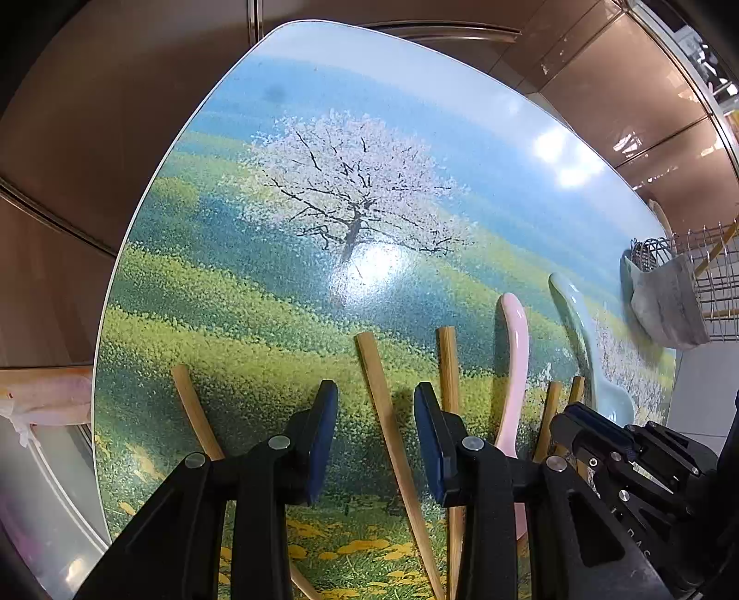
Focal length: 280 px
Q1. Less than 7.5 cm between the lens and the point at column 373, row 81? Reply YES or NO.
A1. NO.

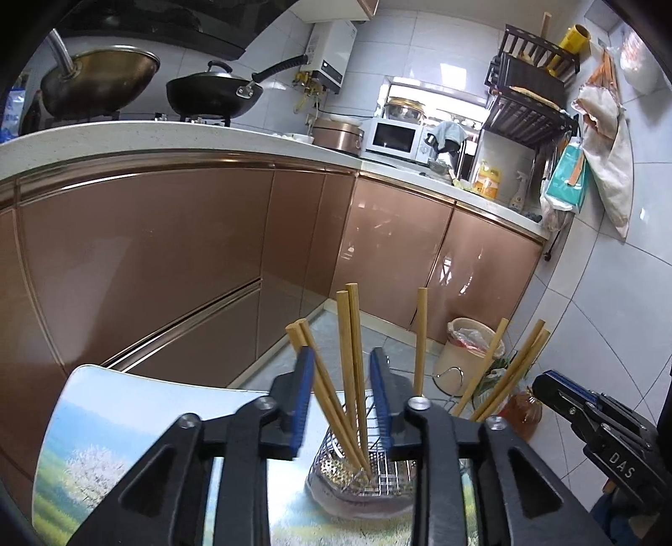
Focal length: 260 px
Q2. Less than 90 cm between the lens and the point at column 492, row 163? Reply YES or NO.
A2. NO.

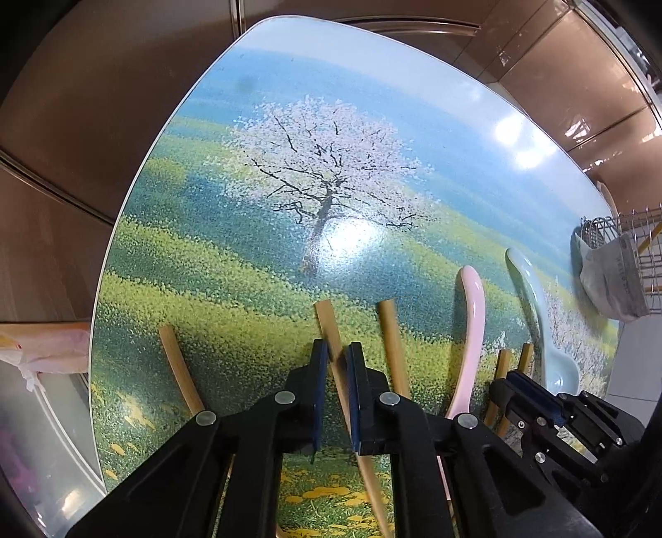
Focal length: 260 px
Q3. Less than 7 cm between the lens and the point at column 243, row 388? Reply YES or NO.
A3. NO.

